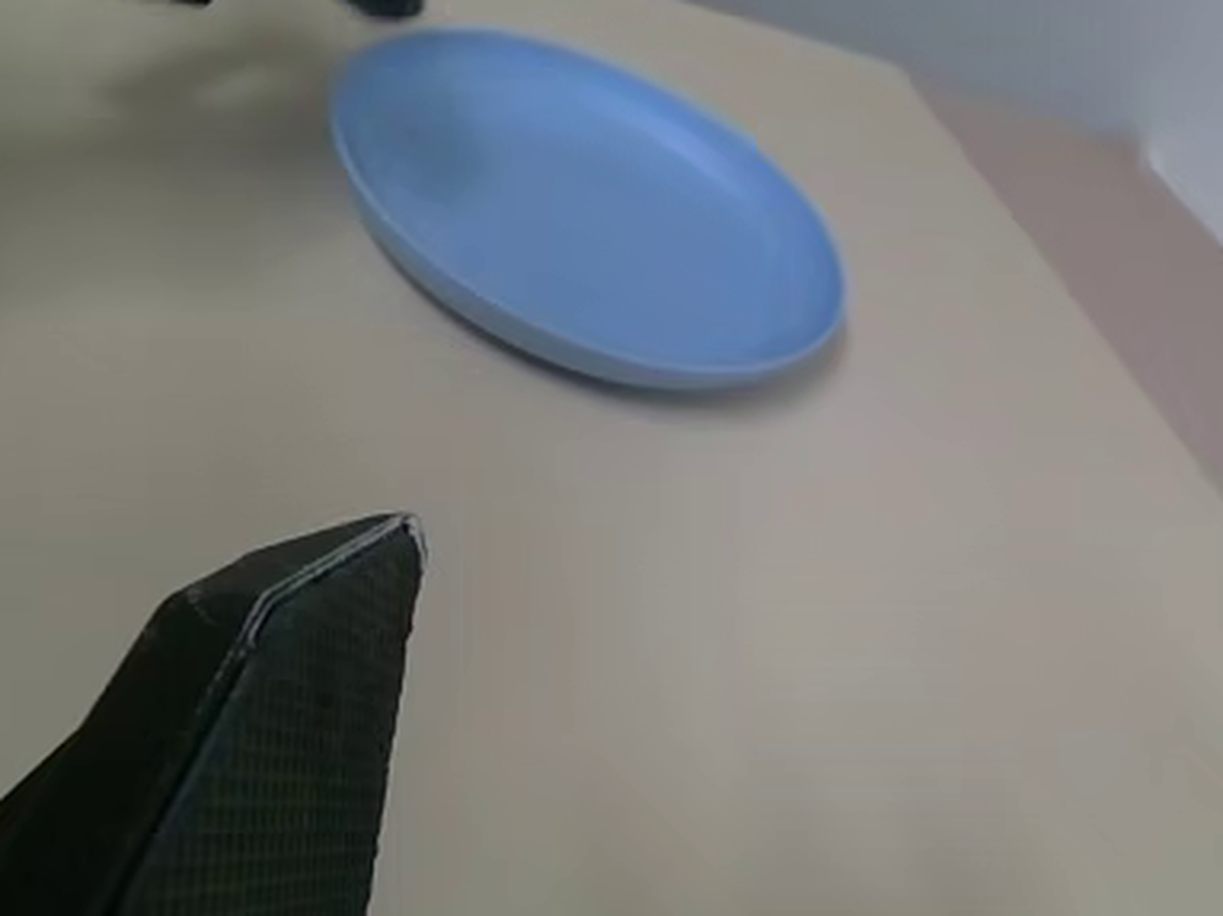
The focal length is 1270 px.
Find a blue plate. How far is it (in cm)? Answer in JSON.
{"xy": [589, 218], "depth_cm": 47.8}
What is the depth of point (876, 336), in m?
0.525
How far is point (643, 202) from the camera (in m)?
0.503
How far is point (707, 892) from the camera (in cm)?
28.8
